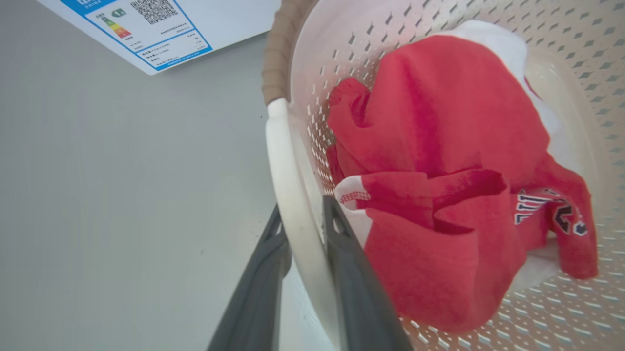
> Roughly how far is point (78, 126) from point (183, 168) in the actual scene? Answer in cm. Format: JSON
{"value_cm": 15.2}
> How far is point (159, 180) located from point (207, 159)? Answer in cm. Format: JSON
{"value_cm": 6.3}
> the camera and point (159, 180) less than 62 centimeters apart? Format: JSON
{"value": true}
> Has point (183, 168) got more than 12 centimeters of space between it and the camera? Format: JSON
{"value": true}
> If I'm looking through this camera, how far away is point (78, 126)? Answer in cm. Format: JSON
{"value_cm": 28.2}
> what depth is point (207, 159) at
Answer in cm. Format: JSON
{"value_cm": 26.7}
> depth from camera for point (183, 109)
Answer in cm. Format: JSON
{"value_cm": 26.7}
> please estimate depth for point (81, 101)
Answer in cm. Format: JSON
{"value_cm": 28.0}
